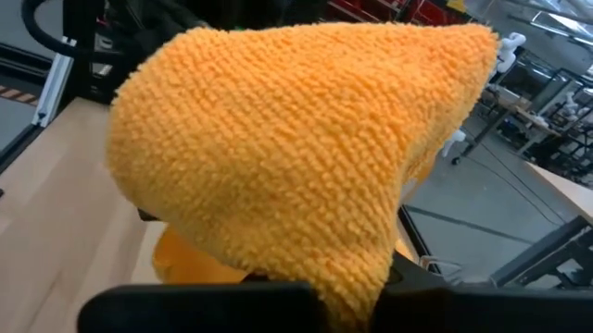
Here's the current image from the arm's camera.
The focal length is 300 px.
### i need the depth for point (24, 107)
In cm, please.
47.2 centimetres

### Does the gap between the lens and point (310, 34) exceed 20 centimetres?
no

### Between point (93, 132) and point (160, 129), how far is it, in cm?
53.2 centimetres

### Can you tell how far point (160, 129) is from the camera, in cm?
6.7 centimetres

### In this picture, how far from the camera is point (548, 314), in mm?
36 millimetres

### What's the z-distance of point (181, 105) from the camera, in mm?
68 millimetres

